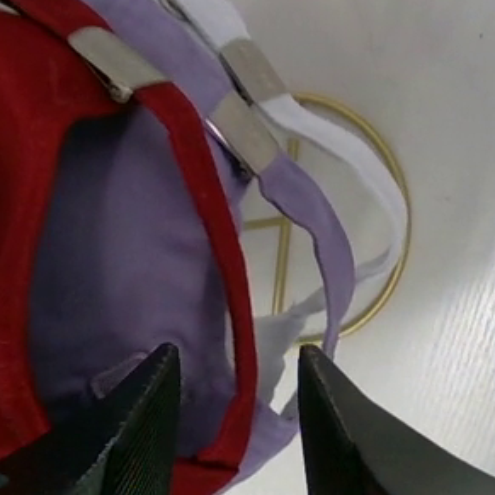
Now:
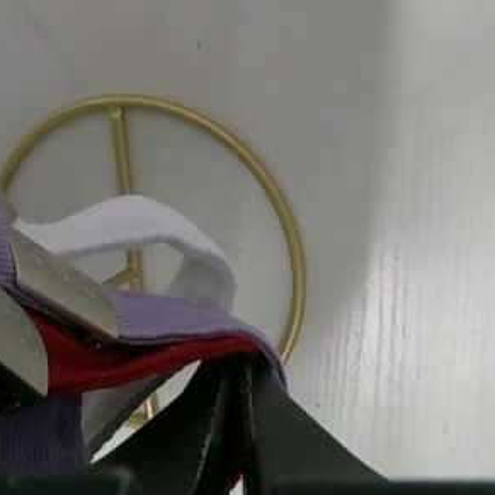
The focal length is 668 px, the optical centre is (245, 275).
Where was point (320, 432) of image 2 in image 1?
on the gripper
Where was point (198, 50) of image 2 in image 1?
[478, 43]
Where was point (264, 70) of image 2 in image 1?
out of view
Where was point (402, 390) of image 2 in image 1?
out of view
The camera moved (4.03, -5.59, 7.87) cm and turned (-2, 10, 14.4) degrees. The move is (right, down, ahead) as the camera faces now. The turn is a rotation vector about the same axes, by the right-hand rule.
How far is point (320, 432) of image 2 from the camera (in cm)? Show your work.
Same point in image 1: it moves with the camera, so can't triangulate
Depth by eye ≈ 9.4 cm
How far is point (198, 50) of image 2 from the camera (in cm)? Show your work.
Same point in image 1: (478, 43)
Lens distortion: small
Corrected for the turn = (478, 43) rotated by (2, -10, -14.4) degrees = (292, -10)
Disparity in x = 292 - 198 = 94 px
Pixels from centre = 292 - 245 = 47 px
Depth = (focal length · move right - pixels from centre · move ahead) / disparity = (668 · 4.03 - 47 · 7.87) / 94 = (2692.04 - 369.89) / 94 = 2322.15 / 94 = 24.7 cm
